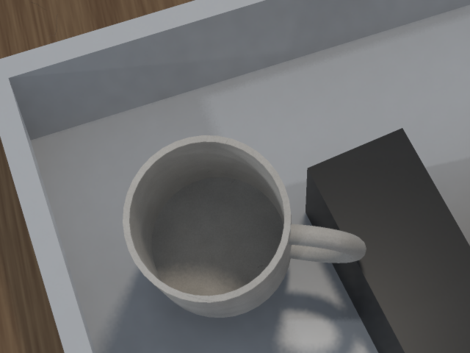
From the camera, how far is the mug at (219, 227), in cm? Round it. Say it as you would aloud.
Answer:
Seventy-three centimetres
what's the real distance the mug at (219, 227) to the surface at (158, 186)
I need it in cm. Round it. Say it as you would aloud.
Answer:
Six centimetres
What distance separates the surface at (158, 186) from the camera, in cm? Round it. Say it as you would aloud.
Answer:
Sixty-nine centimetres
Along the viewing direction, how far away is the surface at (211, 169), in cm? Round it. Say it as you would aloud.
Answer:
Seventy-one centimetres
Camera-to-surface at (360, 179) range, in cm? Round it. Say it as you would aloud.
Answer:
Seventy-two centimetres
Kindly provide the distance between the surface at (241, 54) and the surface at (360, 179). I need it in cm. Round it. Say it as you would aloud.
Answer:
Twelve centimetres
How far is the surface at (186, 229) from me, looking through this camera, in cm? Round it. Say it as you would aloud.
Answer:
Seventy-three centimetres
